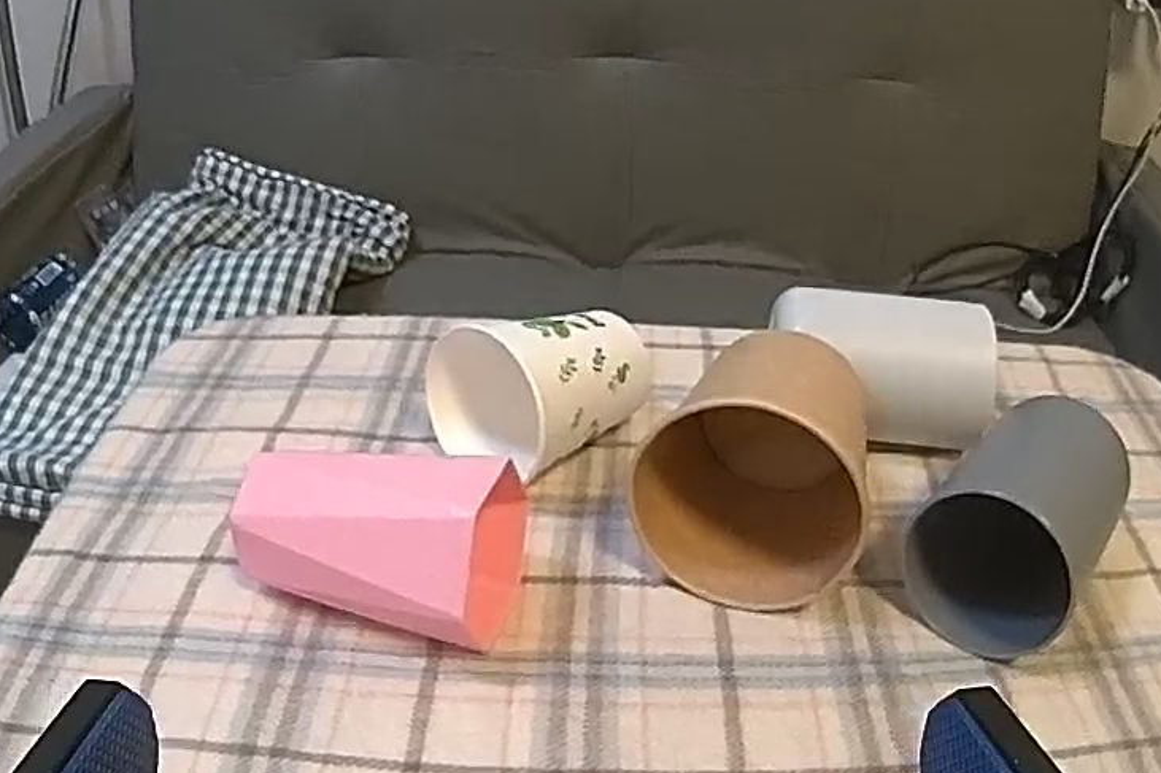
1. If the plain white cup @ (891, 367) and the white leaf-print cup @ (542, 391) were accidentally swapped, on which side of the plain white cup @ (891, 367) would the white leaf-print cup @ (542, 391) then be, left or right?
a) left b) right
b) right
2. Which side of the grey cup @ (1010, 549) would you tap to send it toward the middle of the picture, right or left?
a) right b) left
a) right
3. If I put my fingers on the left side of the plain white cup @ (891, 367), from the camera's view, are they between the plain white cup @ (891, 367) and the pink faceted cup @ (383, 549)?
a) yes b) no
a) yes
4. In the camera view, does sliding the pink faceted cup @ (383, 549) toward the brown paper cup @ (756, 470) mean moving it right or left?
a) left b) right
b) right
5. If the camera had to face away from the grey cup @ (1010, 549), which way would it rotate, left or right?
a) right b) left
b) left
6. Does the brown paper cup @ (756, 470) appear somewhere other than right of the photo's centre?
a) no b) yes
a) no
